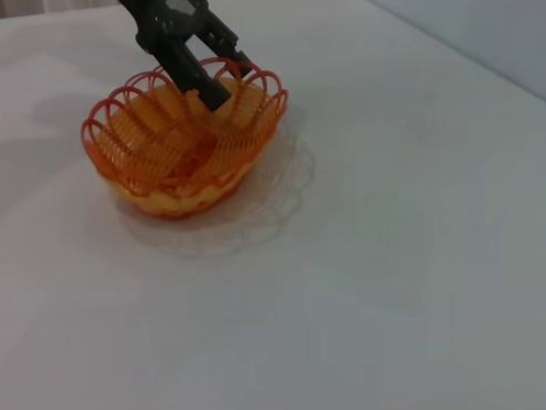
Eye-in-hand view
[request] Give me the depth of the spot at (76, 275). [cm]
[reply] 37.7 cm
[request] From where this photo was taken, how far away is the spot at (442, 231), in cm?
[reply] 41.7 cm
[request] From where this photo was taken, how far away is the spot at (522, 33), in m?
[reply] 0.589 m
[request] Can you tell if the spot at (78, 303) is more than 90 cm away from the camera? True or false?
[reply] false
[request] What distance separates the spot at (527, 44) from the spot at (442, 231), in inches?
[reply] 10.1 in
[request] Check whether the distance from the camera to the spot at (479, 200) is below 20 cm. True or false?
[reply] false
